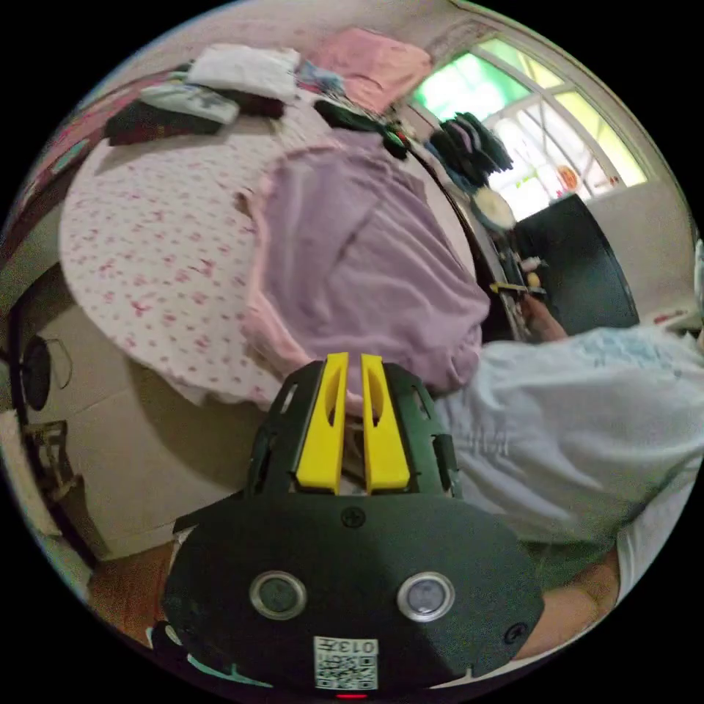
So which is further, pixel x=450, y=208 or pixel x=334, y=203? Reply in plain English. -> Pixel x=450, y=208 is further.
Pixel x=176, y=323 — depth? Reply in plain English. -> The camera is 18.1 centimeters from pixel x=176, y=323.
How far away from the viewer does pixel x=286, y=235 sit? Reply in plain English. -> 27.0 centimeters or so.
Kindly provide the distance between pixel x=393, y=453 and pixel x=334, y=203. Reply in plain English. -> It's about 42.2 centimeters.
